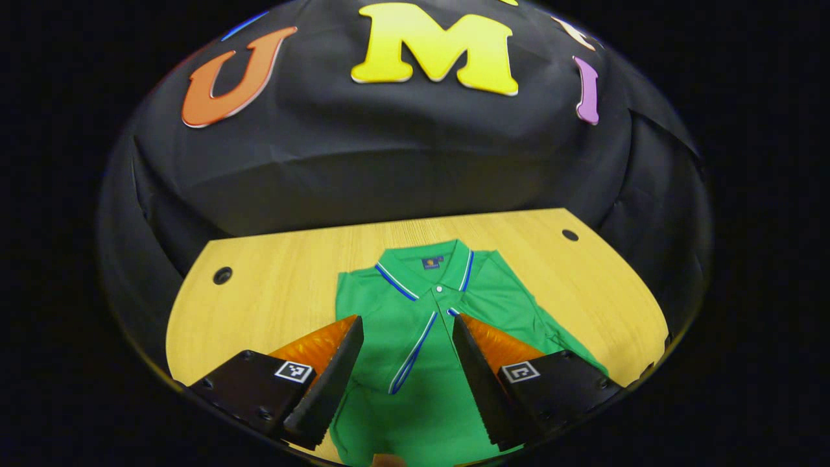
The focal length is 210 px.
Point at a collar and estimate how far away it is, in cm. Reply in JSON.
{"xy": [407, 281], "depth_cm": 32.6}
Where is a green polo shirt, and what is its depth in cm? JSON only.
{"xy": [410, 354], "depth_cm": 22.2}
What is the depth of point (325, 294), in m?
0.295
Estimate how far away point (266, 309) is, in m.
0.252
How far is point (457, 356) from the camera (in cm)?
21.6
